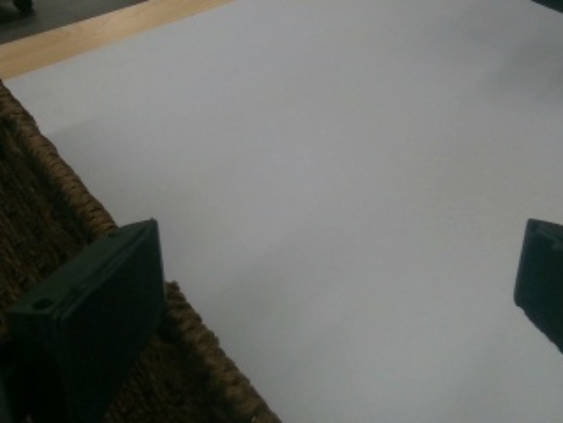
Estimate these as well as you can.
The range from the camera to the bare sheet @ (347, 148) is 11.8 inches.
The camera's distance to the spot at (511, 333) comes out to 8.4 inches.
The distance between the lens and the spot at (456, 94) is 14.1 inches.
Subtracting the depth of the spot at (314, 341) from that of the spot at (482, 46) gives 8.4 inches.
The spot at (523, 226) lies at roughly 10.3 inches from the camera.
The range from the camera to the spot at (424, 302) is 8.7 inches.
Along the camera's viewing axis, the spot at (472, 44) is 16.5 inches out.
